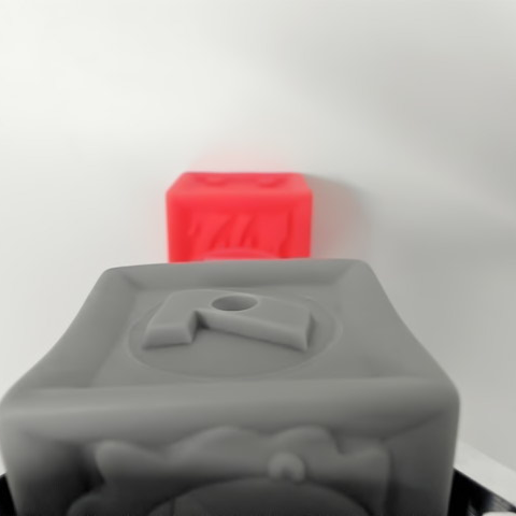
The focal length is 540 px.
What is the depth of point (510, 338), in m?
0.273
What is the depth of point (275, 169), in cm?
25.1
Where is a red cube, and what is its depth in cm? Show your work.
Location: (238, 215)
Edges: (168, 217), (311, 212)
Apparent size = sqrt((311 - 168)^2 + (217 - 212)^2) = 143 px
Physical size ≈ 5.4 cm
Distance = focal length * physical size / apparent size = 540 * 5.4 / 143 = 20.4 cm
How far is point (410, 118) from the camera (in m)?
0.244
